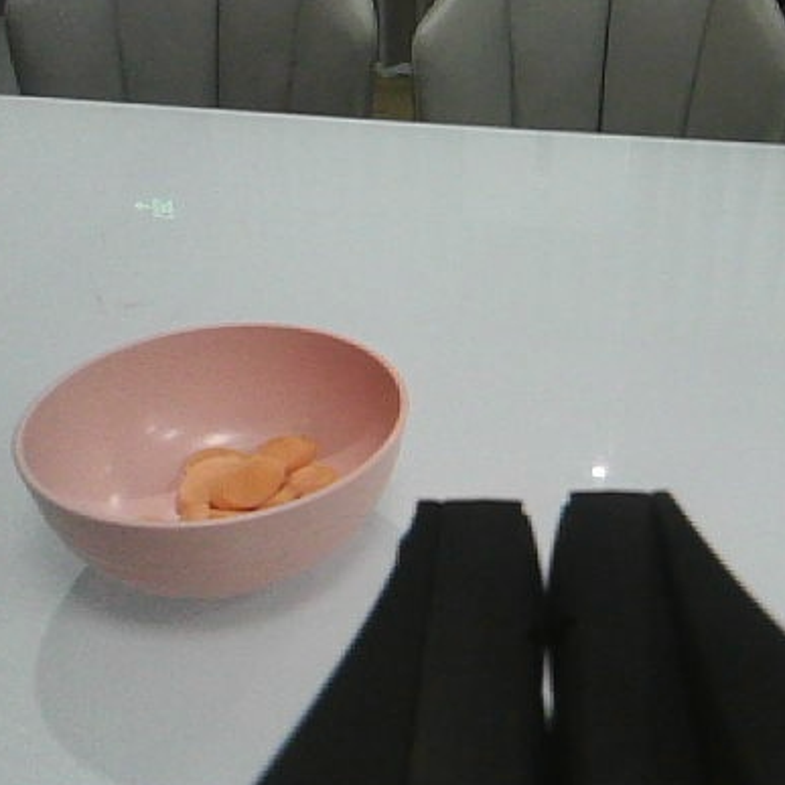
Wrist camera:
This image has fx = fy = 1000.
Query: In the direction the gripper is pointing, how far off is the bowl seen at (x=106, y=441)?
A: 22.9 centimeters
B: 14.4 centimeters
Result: A: 22.9 centimeters
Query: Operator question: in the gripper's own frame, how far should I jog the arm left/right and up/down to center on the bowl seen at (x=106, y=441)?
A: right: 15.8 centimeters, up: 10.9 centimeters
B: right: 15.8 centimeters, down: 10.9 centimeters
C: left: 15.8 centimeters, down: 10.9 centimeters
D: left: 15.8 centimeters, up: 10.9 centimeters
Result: C: left: 15.8 centimeters, down: 10.9 centimeters
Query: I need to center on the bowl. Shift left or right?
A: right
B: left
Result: B: left
